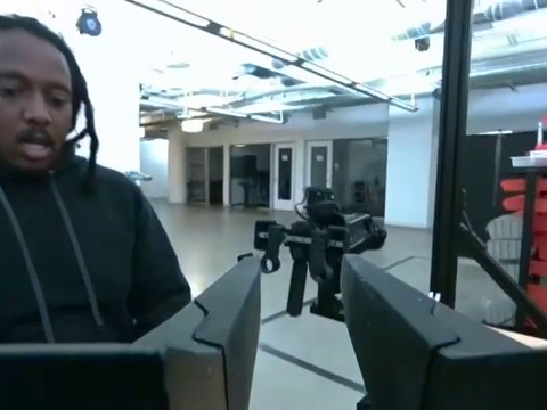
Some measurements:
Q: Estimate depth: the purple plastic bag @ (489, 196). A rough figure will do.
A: The camera can't see the purple plastic bag from here.
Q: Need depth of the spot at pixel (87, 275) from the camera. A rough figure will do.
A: That's 596 millimeters.
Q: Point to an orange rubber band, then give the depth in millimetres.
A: I don't see any orange rubber band in this image.
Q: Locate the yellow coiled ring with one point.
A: I can't find the yellow coiled ring in this picture.
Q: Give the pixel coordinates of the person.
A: (33, 228)
